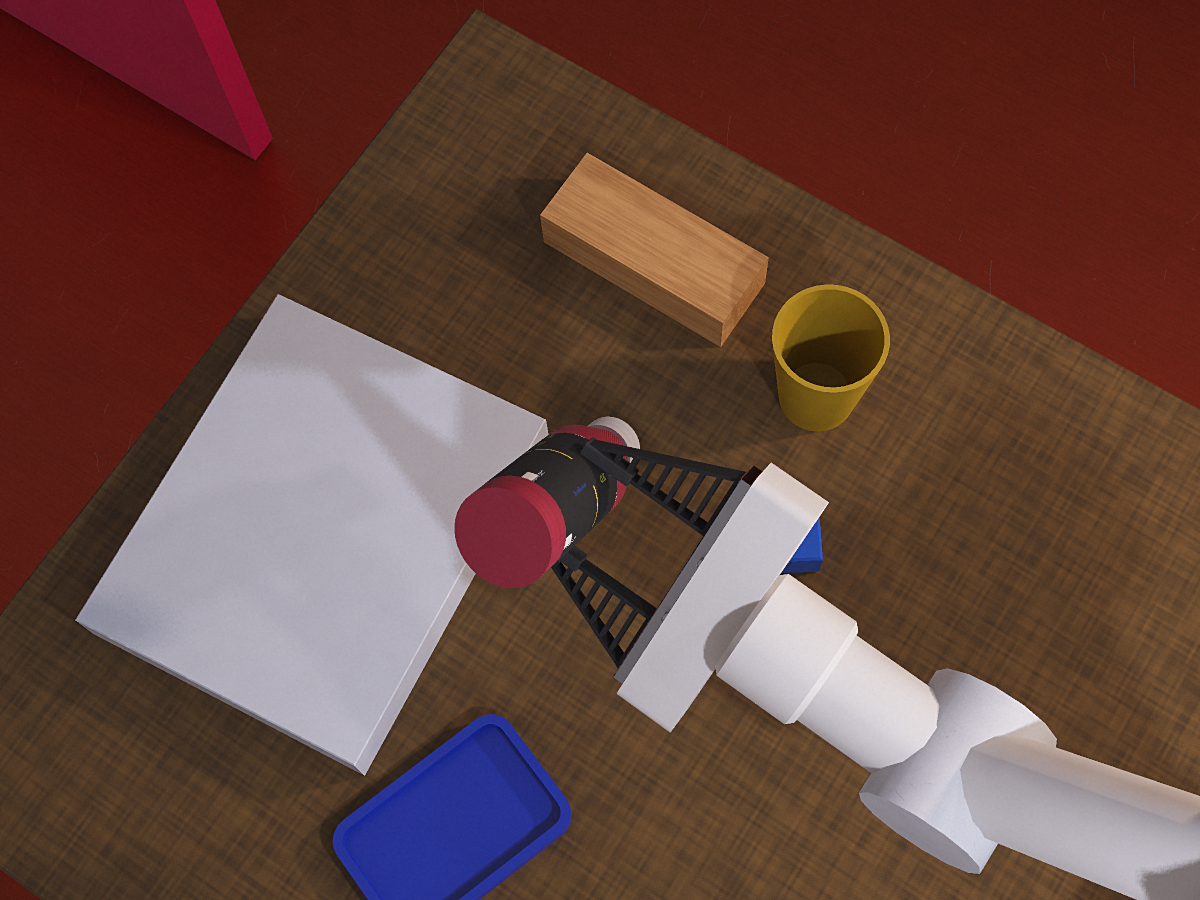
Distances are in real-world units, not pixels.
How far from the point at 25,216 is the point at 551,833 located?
139.0 cm

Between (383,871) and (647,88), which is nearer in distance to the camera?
(383,871)

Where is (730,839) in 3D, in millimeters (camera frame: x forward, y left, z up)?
(939, -72, -216)

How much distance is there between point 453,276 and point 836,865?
424mm

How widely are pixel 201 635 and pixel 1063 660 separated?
489mm

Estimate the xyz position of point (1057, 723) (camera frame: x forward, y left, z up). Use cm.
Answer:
(95.6, -25.8, -15.4)

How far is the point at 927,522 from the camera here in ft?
3.272

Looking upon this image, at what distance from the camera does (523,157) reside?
1087 millimetres

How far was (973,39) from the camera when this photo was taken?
2089mm

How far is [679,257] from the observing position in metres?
1.020

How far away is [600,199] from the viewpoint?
3.394 feet

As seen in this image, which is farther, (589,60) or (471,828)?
(589,60)

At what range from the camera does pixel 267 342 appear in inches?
39.79

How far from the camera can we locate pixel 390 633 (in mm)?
949

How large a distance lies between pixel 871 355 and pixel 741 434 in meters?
0.097

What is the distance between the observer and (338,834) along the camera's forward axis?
93.4cm
